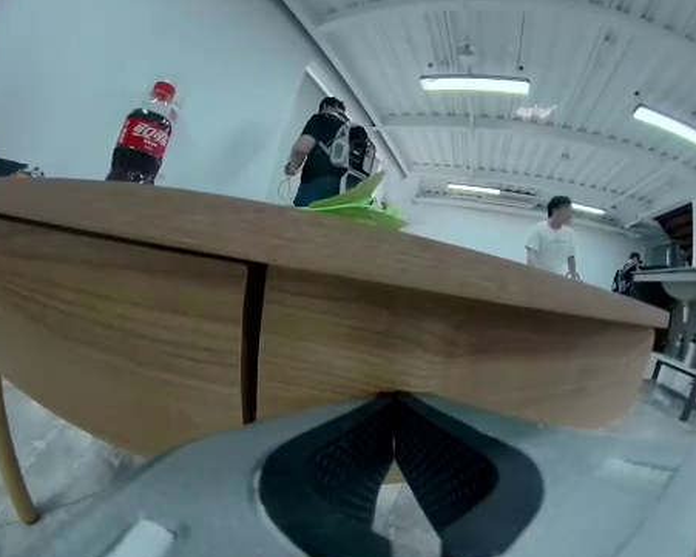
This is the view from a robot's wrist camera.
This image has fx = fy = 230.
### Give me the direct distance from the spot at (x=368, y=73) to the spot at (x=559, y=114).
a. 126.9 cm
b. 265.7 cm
b.

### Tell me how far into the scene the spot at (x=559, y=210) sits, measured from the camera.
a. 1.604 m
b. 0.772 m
a.

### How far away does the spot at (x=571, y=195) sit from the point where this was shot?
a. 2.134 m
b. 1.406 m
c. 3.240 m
c.

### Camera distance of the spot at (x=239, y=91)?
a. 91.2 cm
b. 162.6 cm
b.

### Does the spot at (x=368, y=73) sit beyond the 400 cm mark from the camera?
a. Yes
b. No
b.

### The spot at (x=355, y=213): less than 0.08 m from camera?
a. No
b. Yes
a.

